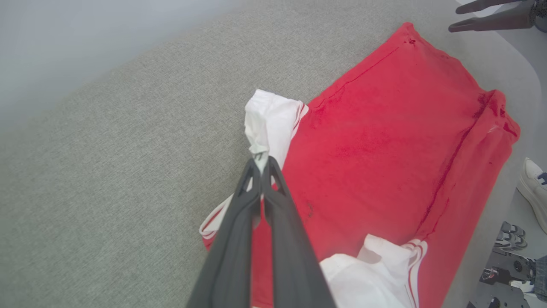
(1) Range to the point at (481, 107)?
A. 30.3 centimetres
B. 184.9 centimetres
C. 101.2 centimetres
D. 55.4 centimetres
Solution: A.
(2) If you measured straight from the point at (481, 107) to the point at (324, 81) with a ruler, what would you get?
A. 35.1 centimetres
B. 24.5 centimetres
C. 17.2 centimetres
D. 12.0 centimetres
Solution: B.
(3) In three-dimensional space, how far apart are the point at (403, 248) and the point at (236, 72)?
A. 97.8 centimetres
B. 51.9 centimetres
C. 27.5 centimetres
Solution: C.
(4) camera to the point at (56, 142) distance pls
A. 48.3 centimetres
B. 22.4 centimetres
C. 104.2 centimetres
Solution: B.
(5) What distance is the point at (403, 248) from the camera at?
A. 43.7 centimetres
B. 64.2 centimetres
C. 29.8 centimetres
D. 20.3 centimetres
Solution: D.
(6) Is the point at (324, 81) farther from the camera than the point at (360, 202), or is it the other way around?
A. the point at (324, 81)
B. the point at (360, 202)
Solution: A.
